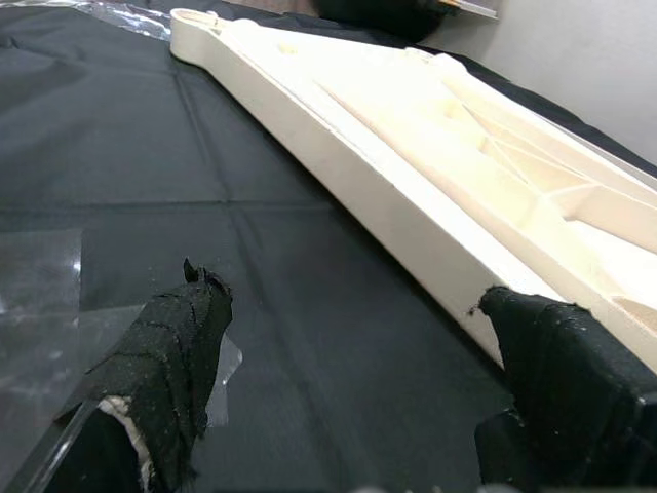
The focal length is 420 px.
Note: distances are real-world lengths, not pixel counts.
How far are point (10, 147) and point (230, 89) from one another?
16.8cm

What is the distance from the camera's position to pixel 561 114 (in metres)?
0.740

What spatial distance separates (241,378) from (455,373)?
0.089 metres

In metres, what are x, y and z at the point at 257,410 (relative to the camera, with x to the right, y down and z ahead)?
(-0.025, 0.054, 0.138)

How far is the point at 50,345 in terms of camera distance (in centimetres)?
13.5

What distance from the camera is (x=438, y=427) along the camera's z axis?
15.3cm

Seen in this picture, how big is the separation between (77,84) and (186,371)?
11.21 inches

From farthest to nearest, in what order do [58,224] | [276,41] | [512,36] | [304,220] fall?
[512,36] > [276,41] > [304,220] > [58,224]

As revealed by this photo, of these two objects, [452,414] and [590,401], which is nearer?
[590,401]

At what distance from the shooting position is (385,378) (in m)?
0.164

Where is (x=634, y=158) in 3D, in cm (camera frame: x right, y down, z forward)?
(47.7, -13.8, 65.1)

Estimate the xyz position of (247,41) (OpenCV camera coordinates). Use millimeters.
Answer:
(-70, -170, 345)

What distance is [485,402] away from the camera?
0.552 feet

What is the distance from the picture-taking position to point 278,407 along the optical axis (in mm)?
141

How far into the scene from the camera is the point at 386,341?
0.179 m

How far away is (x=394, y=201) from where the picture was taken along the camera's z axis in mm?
202

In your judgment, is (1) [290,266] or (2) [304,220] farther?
(2) [304,220]

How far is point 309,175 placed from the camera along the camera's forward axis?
0.270m

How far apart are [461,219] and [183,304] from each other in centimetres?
14.4

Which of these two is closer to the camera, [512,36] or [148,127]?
[148,127]

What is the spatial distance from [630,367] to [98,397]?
7.8 centimetres

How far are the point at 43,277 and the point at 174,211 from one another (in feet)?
0.218

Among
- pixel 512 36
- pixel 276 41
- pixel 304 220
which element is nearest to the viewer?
pixel 304 220
